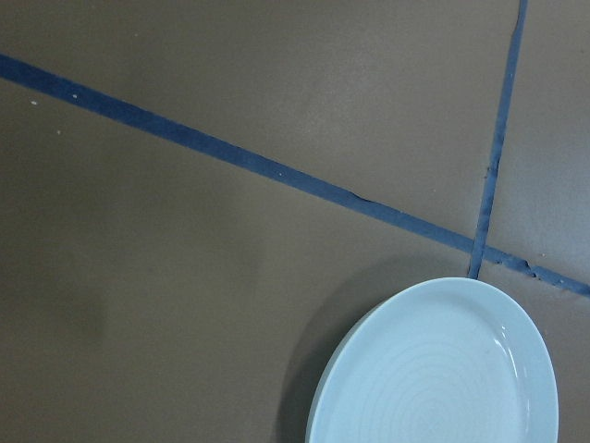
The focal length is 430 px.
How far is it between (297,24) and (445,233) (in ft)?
0.512

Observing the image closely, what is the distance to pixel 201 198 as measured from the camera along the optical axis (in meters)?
0.214

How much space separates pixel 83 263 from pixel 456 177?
0.226 metres

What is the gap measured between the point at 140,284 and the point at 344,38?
0.586ft

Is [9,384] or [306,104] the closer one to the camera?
[9,384]

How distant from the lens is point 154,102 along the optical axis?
208 mm

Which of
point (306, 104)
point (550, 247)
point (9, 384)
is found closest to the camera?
point (9, 384)

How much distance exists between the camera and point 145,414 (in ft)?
0.652

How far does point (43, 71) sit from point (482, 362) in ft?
0.963

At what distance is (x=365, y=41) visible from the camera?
26.0 centimetres

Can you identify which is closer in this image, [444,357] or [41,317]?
[41,317]

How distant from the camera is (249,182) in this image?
22.5cm

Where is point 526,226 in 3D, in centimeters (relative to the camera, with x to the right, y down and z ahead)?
(16.6, 0.3, 30.8)

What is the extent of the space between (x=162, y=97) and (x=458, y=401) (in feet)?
0.813

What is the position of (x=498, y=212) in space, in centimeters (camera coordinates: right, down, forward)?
(14.1, -0.6, 29.7)

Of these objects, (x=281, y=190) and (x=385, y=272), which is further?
(x=385, y=272)

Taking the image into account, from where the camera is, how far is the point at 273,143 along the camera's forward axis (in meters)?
0.232

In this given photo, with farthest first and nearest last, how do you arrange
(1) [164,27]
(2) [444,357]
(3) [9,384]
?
1. (2) [444,357]
2. (1) [164,27]
3. (3) [9,384]

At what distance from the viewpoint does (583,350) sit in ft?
1.072

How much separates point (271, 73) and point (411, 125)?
0.095 meters

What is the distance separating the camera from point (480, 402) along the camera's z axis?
276mm

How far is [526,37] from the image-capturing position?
0.317 meters

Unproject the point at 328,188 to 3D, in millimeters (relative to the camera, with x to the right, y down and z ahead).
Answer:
(19, -19, 244)
